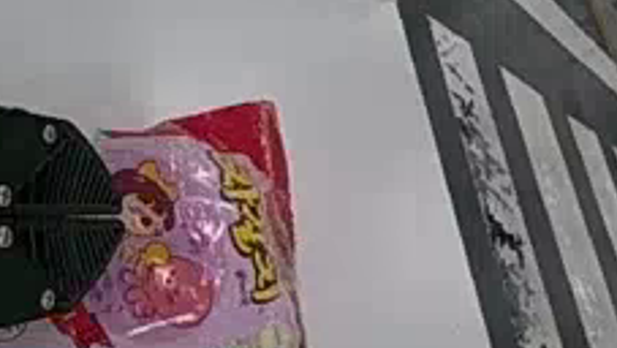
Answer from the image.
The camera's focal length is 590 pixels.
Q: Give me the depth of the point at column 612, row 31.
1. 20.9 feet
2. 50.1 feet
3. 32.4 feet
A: 1. 20.9 feet
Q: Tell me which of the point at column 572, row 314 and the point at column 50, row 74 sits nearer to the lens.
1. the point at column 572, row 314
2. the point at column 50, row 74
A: 2. the point at column 50, row 74
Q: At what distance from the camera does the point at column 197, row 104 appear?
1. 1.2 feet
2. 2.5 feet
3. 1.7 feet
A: 1. 1.2 feet
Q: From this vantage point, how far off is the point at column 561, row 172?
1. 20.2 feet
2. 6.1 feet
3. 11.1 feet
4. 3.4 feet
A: 3. 11.1 feet
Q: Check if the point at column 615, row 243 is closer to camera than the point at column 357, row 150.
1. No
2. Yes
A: 1. No
